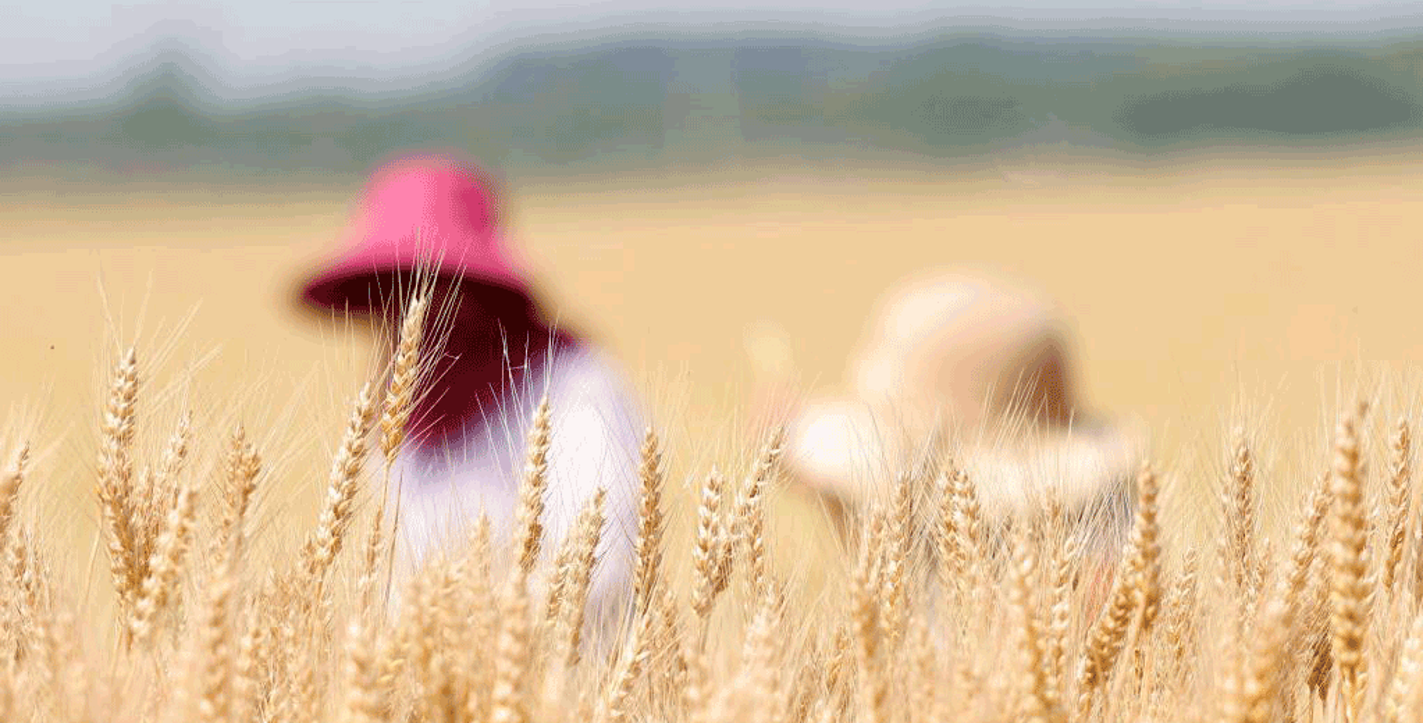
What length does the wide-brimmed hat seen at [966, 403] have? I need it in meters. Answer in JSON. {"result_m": 0.42}
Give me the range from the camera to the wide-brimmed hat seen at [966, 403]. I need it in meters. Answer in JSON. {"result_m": 2.90}
